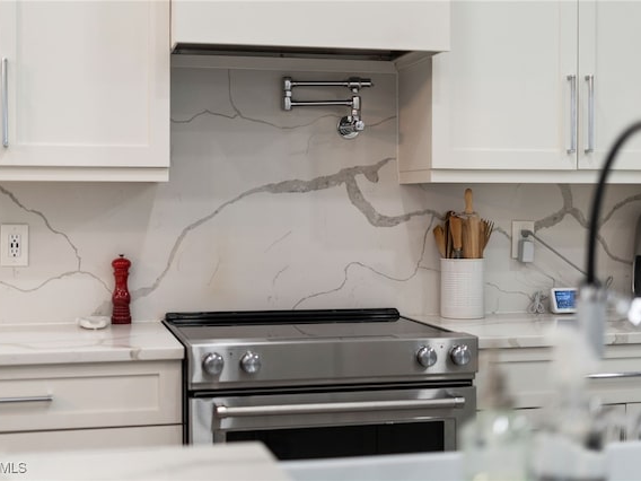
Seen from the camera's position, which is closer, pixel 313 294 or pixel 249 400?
pixel 249 400

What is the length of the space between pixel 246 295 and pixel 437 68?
91cm

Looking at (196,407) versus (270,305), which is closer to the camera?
(196,407)

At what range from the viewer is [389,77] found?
3.18 m

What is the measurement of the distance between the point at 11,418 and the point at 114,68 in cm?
96

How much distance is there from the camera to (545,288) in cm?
334

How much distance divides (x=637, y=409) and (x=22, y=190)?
1.91 m

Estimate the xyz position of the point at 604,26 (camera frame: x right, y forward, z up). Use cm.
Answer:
(87, 300, 65)

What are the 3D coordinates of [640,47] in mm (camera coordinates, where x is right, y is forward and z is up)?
(987, 3031, 594)

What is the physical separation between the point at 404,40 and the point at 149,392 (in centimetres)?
119

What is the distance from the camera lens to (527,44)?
2947mm

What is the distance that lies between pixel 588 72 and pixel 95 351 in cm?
168

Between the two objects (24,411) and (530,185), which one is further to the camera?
(530,185)

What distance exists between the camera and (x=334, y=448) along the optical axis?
8.33 ft

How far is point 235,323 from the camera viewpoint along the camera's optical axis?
9.79ft

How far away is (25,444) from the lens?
2421mm

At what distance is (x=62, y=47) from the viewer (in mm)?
2623

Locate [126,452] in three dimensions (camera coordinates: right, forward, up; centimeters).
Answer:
(-26, 129, -28)

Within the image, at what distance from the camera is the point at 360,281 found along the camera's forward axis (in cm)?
318

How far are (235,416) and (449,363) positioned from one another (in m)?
0.59

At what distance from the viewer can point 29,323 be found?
115 inches
